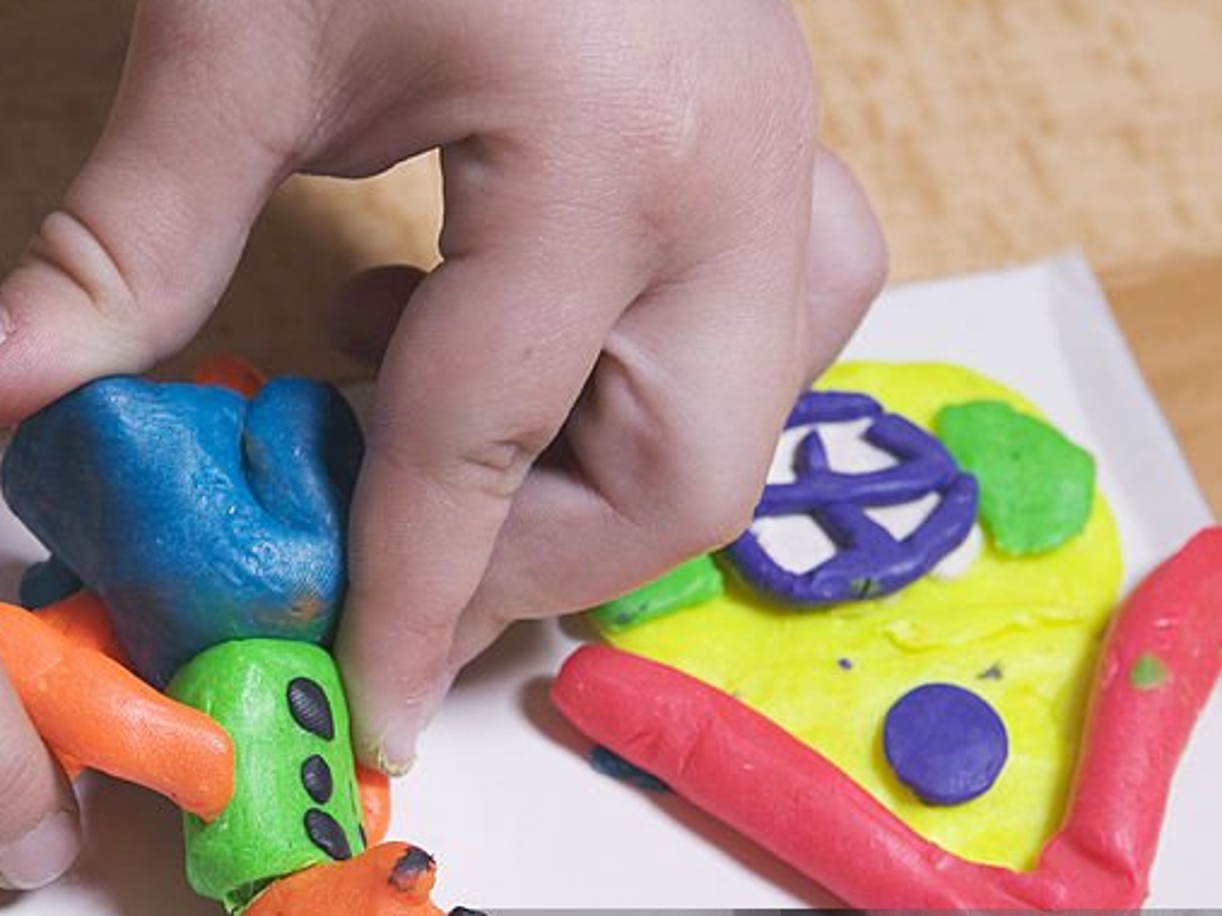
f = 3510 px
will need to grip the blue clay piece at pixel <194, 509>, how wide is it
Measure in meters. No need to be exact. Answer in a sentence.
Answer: The span of the blue clay piece at pixel <194, 509> from edge to edge is 0.03 m.
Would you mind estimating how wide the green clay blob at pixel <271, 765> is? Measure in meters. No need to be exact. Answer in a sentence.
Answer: For the green clay blob at pixel <271, 765>, the width is 0.02 m.
